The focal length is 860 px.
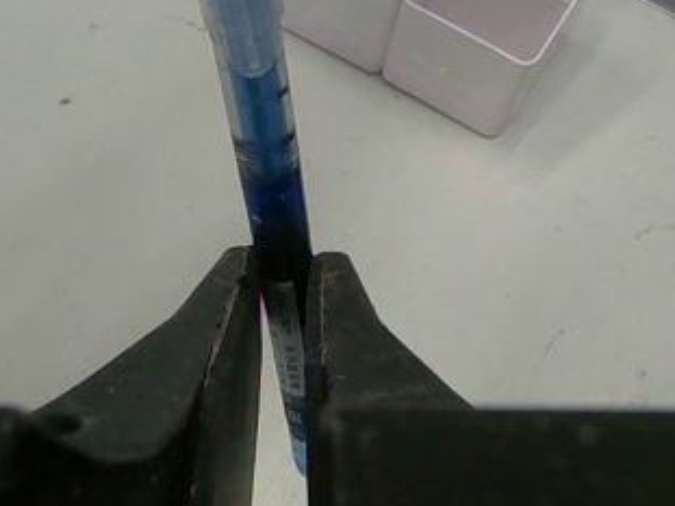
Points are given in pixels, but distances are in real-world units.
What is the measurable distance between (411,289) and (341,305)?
375mm

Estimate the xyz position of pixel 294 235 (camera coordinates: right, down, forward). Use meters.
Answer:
(-0.007, -0.003, 0.139)

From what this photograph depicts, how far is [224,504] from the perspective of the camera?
0.274 feet

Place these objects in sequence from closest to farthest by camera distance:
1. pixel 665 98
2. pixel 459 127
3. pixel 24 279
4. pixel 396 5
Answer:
pixel 24 279 < pixel 396 5 < pixel 459 127 < pixel 665 98

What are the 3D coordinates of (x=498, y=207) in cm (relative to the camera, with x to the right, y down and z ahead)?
(10.0, -2.9, 53.2)

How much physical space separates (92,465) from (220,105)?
0.517 m

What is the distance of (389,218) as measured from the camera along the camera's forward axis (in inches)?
20.21

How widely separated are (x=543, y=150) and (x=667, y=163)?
88 millimetres

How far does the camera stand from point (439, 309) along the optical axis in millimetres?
482

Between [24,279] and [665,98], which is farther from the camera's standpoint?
[665,98]

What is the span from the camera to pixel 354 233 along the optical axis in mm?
503

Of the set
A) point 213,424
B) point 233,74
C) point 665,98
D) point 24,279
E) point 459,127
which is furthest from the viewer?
point 665,98

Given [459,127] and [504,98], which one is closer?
[504,98]

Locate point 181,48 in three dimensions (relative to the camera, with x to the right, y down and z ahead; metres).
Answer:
(-0.106, -0.139, 0.569)

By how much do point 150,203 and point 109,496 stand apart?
457 mm

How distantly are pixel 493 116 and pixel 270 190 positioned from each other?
437 mm

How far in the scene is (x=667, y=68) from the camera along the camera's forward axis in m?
0.638

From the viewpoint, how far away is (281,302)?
14.6 centimetres

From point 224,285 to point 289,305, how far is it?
0.084ft

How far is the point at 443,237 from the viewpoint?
1.677 ft

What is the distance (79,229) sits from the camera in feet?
1.551

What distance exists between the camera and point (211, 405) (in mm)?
82

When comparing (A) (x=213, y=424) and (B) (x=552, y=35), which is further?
(B) (x=552, y=35)
